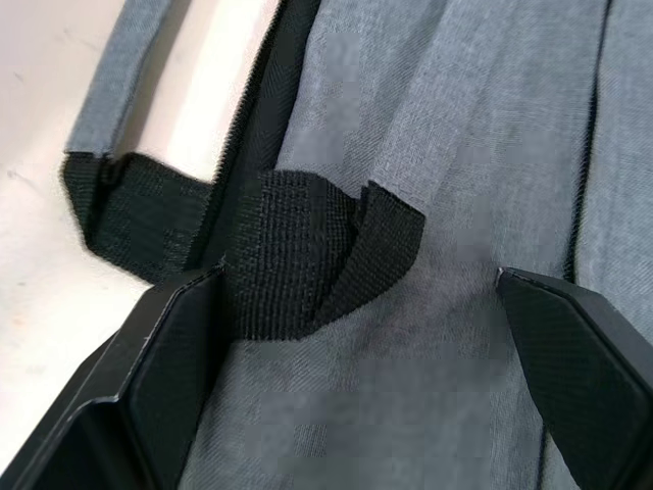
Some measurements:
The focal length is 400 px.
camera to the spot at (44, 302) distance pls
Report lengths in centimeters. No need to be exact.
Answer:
10 cm
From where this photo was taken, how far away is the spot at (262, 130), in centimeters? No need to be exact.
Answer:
11 cm
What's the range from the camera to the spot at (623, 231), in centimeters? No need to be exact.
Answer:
10 cm
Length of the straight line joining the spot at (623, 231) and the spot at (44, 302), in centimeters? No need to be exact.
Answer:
15 cm
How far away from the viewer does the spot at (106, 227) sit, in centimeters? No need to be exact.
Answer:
11 cm
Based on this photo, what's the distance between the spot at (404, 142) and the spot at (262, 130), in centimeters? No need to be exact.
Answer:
4 cm
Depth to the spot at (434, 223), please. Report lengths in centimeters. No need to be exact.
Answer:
10 cm
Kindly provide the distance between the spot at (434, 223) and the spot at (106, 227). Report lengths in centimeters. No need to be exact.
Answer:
9 cm
